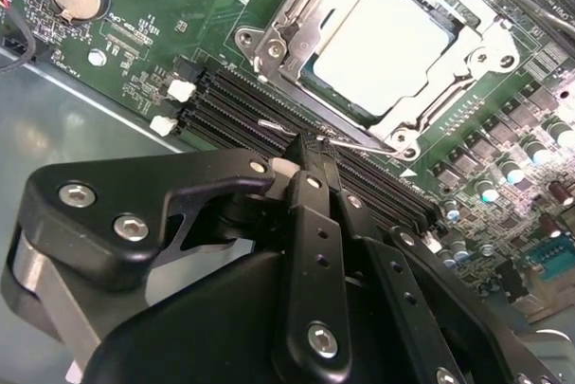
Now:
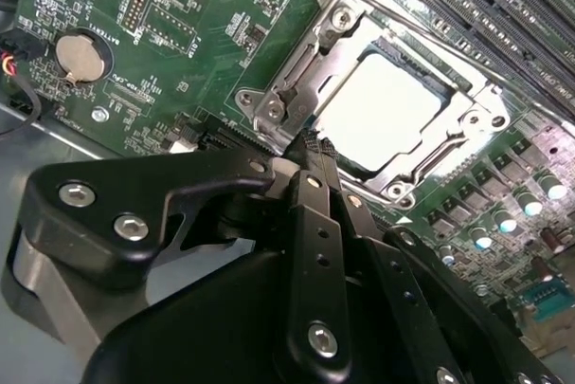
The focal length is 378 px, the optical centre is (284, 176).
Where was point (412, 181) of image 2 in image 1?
[417, 128]
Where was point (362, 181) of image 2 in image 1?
[365, 128]
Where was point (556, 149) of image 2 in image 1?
[567, 93]
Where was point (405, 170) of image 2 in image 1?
[410, 116]
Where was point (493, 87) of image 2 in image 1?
[502, 22]
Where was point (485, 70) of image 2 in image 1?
[494, 4]
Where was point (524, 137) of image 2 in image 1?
[534, 79]
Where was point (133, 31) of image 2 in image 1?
out of view
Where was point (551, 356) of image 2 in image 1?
[558, 314]
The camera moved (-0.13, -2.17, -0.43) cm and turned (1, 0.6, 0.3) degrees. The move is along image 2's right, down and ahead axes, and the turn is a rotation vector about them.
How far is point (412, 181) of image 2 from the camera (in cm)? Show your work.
Same point in image 1: (417, 128)
Lens distortion: small
Without the rotation = (417, 128) rotated by (-1, -0.6, -0.3) degrees = (412, 134)
Parallax in y = 134 − 181 = -47 px
Pixels from centre = 134 − 176 = -42 px
Depth = (focal length × move down − pixels from centre × move ahead) / parallax = (378 × (-2.17) − (-42) × (-0.43)) / (-47) = (-820.26 − 18.06) / (-47) = -838.32 / (-47) = 17.8 cm
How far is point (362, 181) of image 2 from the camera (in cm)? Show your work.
Same point in image 1: (365, 128)
Lens distortion: small
Without the rotation = (365, 128) rotated by (-1, -0.6, -0.3) degrees = (360, 134)
Parallax in y = 134 − 181 = -47 px
Pixels from centre = 134 − 176 = -42 px
Depth = (focal length × move down − pixels from centre × move ahead) / parallax = (378 × (-2.17) − (-42) × (-0.43)) / (-47) = (-820.26 − 18.06) / (-47) = -838.32 / (-47) = 17.8 cm
